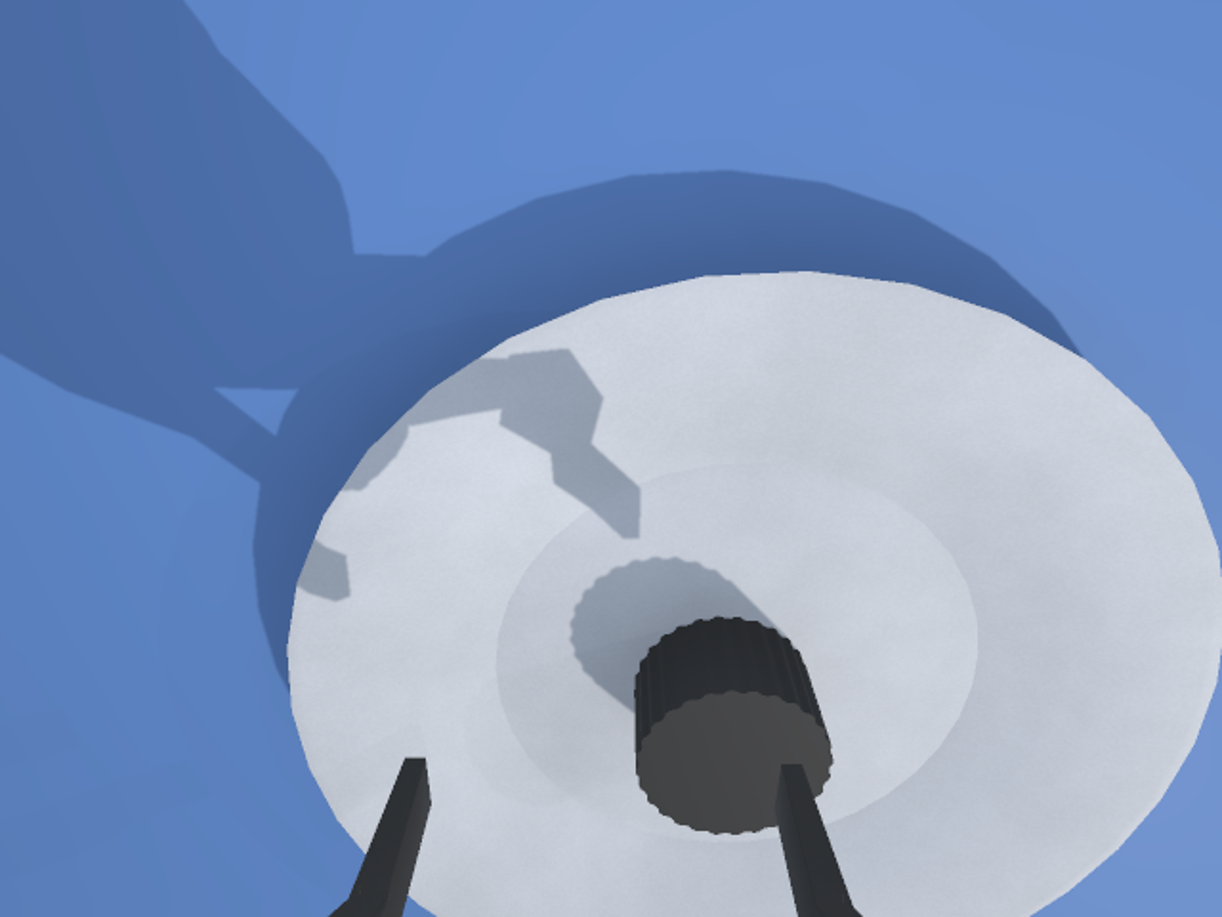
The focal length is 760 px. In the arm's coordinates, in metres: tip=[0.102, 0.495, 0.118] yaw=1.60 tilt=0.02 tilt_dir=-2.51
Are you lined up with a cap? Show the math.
Cap: at (724, 725)
Where the gripper would land: (608, 624)
Offset right in the picture ≈ 0.028 m
Offset up in the picture ≈ -0.007 m
Picture right, in the arm's axes = (cos(yaw), sin(yaw)) = (cos(1.60), sin(1.60)) = (-0.029, 1.000)
Picture up, in the arm's axes = (-sin(yaw), cos(yaw)) = (-1.000, -0.029)
Move = offset right × picture right + offset up × picture up = 0.028 × (-0.029, 1.000) + (-0.007) × (-1.000, -0.029) = (0.006, 0.028) m
Goal = tip + move = (0.102, 0.495) + (0.006, 0.028) = (0.108, 0.523) m
Length of the move = √(0.006² + 0.028²) = 0.029 m
Lined up (within 0.02 m)? 0.029 ≥ 0.02, so no
